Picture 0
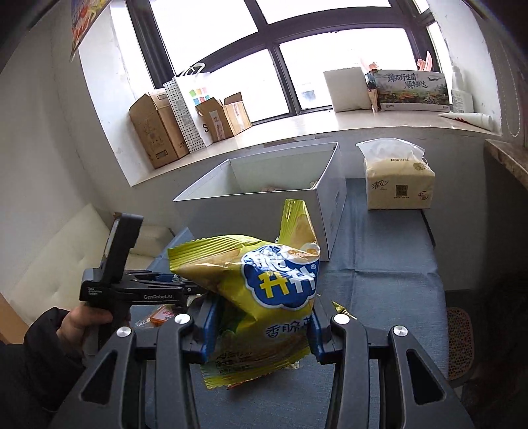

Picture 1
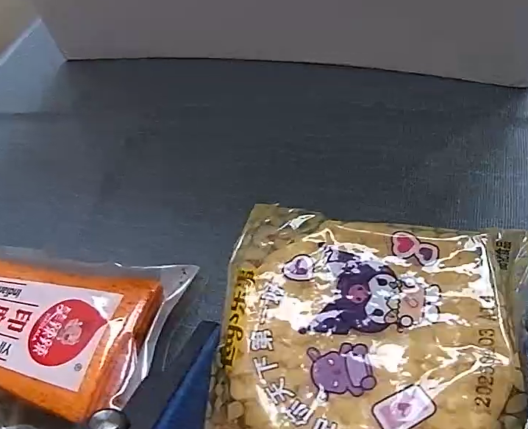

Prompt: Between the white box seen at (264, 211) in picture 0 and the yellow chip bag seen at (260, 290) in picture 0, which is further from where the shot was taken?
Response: the white box

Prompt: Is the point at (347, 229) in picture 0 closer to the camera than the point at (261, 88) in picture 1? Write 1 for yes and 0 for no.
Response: 0

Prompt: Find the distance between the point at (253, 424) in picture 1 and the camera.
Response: 9.4 centimeters

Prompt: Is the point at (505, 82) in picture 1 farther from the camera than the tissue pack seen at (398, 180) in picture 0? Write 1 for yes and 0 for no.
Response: 0

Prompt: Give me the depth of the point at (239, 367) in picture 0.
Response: 9.4 centimeters

